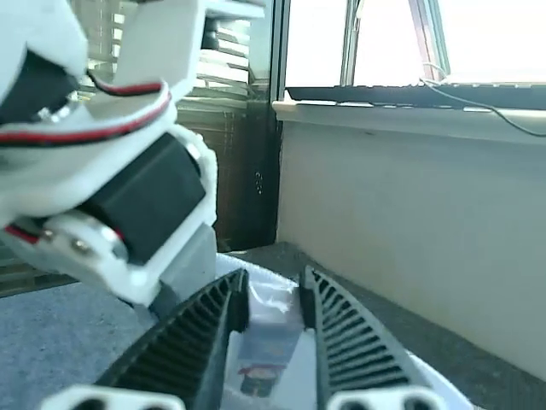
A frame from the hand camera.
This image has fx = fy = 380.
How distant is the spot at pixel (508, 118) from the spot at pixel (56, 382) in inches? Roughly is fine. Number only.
20
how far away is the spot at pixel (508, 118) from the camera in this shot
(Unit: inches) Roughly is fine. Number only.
15
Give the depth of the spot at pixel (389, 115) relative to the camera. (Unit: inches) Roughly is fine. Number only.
19
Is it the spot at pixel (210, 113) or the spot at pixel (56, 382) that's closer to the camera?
spot at pixel (56, 382)
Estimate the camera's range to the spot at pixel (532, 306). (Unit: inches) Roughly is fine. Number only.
16
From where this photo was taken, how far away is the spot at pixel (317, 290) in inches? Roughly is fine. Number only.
4
